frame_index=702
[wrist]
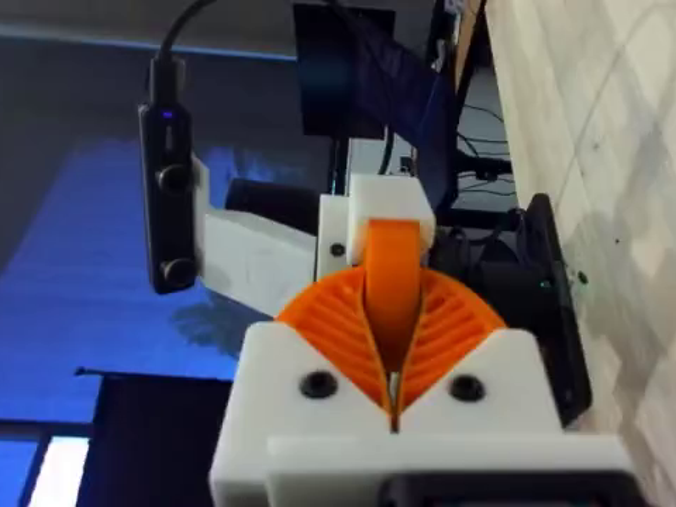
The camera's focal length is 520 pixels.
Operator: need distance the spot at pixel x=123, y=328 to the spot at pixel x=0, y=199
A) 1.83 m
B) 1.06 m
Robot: B)
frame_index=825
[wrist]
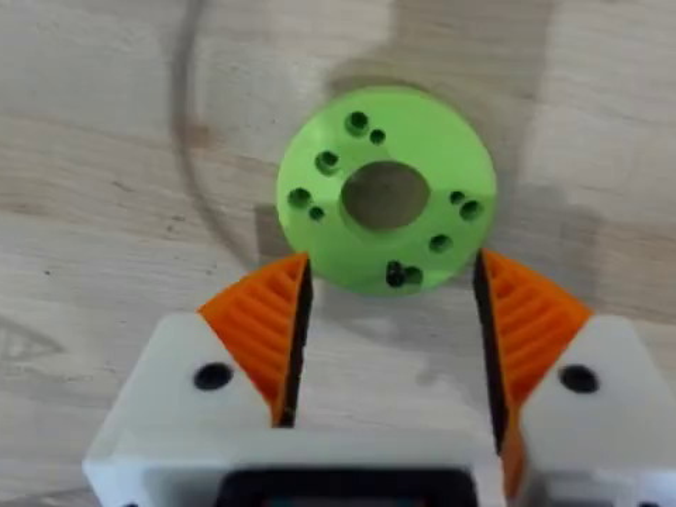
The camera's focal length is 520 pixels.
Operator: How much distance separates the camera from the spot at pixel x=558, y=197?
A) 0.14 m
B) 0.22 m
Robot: B)
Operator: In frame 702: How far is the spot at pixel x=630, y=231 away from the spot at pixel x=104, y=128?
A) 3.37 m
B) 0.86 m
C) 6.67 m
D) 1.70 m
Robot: A)
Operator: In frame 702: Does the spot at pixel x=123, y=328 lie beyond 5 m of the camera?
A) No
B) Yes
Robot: A)
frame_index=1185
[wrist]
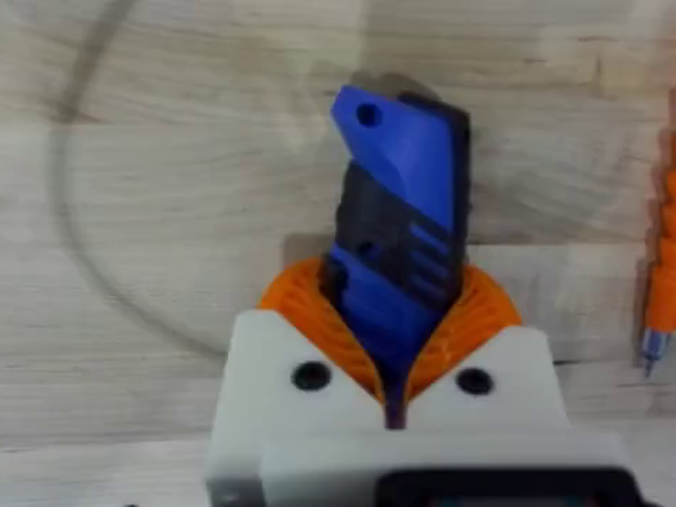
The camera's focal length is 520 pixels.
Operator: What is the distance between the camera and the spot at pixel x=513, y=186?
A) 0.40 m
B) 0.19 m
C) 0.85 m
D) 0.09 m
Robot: B)
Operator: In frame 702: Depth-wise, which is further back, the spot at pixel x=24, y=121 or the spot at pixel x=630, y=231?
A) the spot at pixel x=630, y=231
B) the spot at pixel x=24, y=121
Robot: B)
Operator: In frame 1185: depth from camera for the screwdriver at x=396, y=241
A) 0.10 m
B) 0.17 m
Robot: B)
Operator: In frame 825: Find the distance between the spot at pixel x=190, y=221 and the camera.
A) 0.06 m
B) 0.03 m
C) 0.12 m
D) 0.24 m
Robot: D)
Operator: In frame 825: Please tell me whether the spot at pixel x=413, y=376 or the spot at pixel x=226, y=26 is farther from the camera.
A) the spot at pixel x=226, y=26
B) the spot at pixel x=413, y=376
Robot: B)
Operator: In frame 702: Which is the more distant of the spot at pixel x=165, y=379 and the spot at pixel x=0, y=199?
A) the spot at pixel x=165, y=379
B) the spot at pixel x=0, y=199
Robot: B)
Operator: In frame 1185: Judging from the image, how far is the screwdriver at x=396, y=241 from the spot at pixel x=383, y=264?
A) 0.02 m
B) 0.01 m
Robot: B)
